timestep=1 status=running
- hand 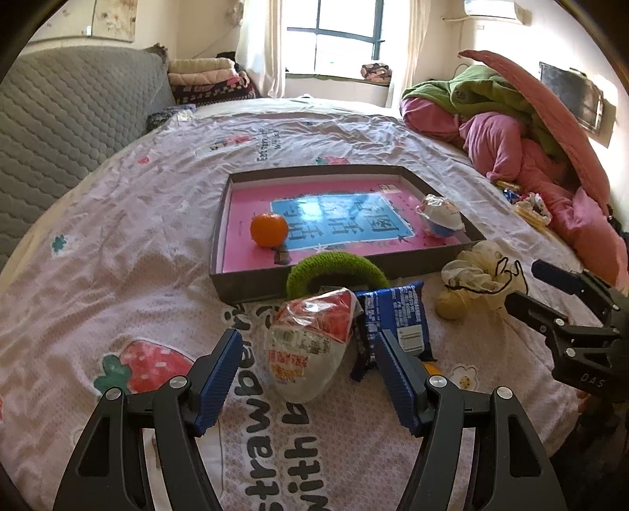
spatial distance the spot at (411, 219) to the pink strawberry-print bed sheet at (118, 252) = 39.1 centimeters
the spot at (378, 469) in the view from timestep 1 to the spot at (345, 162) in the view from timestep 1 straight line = 50.5 centimeters
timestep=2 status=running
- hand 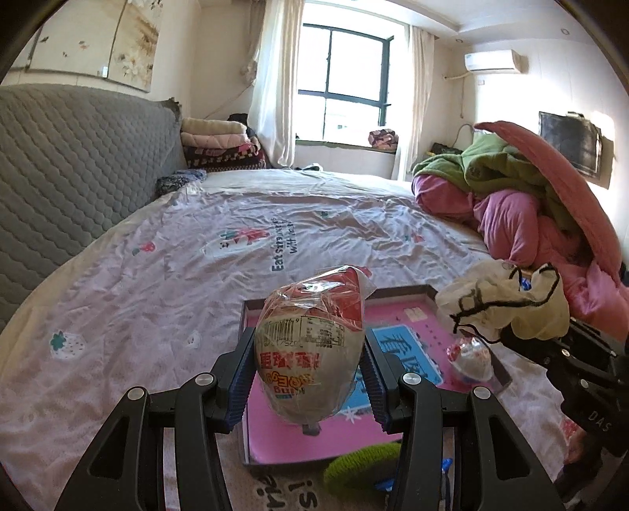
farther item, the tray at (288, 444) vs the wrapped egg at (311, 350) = The tray
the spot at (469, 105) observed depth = 214.0 centimeters
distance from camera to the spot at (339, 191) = 109.1 centimeters
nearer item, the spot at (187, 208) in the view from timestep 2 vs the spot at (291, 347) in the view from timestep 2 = The spot at (291, 347) in the view from timestep 2
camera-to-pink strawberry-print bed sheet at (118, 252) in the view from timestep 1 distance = 23.5 centimeters
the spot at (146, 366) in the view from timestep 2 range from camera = 22.7 centimeters
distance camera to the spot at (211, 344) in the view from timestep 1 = 16.9 centimeters
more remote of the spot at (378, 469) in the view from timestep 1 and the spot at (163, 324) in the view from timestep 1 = The spot at (163, 324) in the view from timestep 1
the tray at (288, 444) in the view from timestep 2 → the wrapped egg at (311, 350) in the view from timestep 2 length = 16.4 centimeters
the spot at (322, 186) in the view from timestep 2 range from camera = 116.9 centimeters
